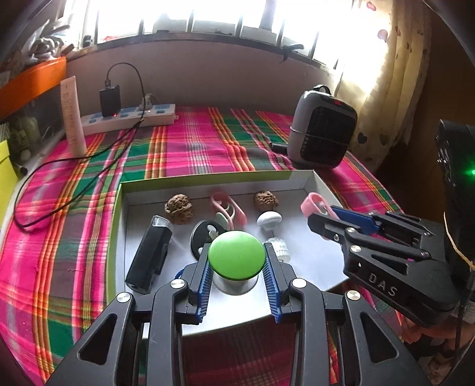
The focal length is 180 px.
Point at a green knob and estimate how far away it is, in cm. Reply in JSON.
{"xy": [236, 255], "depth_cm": 9.9}
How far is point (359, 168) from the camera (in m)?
0.371
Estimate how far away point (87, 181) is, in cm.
19.4
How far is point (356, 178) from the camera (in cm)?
32.6
